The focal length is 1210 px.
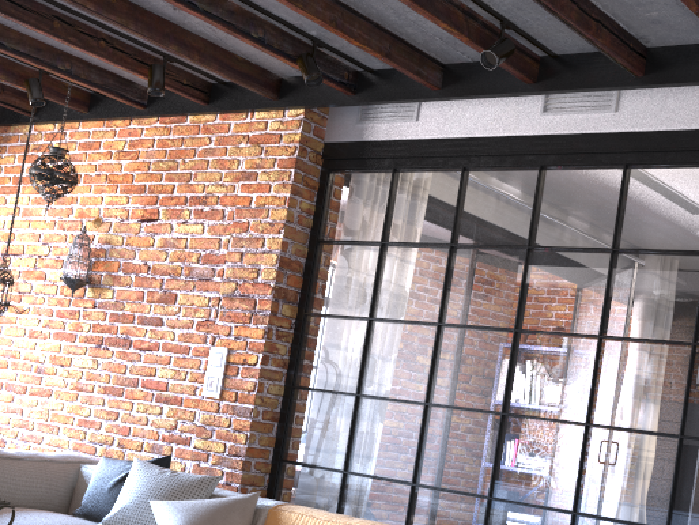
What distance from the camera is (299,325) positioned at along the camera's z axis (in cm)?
614

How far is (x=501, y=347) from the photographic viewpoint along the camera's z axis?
5.34 metres

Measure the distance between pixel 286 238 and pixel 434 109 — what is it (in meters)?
0.98

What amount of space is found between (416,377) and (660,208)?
1393mm

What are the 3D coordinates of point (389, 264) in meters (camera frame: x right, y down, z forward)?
(0.20, 0.01, 5.87)

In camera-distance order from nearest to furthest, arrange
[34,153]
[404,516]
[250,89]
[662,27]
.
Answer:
[662,27]
[404,516]
[250,89]
[34,153]

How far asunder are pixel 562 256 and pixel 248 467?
1.90 meters

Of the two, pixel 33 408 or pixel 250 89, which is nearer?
pixel 250 89

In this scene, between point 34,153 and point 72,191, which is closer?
point 72,191

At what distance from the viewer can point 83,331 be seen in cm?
695

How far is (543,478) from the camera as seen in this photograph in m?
5.05

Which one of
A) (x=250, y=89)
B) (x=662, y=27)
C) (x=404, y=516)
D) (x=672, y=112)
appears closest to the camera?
(x=662, y=27)

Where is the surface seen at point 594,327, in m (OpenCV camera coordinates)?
(1.04, 0.27, 5.05)

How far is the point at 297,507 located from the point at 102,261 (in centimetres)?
231

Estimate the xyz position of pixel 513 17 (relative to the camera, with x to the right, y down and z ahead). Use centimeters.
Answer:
(65, -97, 486)

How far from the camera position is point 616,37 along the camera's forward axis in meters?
4.71

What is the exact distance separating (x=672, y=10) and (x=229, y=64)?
2.33 metres

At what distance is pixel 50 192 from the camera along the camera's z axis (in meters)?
6.78

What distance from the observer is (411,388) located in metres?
5.61

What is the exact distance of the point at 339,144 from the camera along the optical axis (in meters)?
6.23

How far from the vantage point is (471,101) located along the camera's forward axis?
572 centimetres

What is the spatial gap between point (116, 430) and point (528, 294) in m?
2.53

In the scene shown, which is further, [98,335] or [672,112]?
[98,335]
